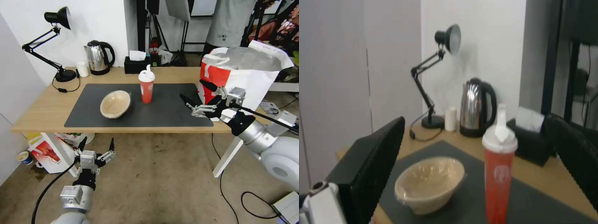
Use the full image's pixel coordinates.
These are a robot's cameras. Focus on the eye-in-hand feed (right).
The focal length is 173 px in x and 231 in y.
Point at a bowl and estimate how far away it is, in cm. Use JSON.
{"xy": [430, 183], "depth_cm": 55.7}
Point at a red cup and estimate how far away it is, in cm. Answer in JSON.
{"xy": [499, 173], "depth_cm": 42.3}
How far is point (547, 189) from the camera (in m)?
0.602
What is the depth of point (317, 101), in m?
1.134
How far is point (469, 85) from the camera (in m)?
0.933
